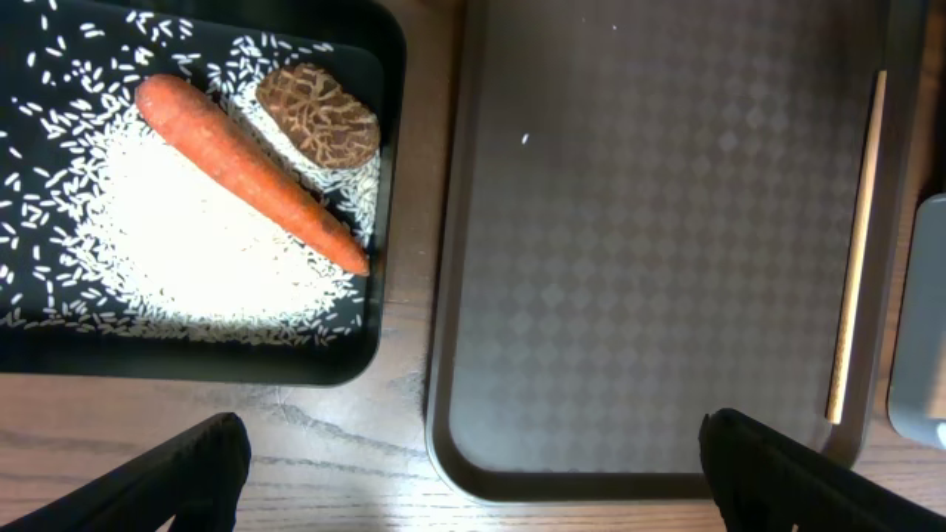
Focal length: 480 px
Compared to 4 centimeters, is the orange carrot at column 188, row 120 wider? no
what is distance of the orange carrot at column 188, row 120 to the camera ~22.1 centimeters
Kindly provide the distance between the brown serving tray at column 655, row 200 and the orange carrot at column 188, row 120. ~25.8 centimeters
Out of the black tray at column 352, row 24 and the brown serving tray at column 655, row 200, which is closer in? the black tray
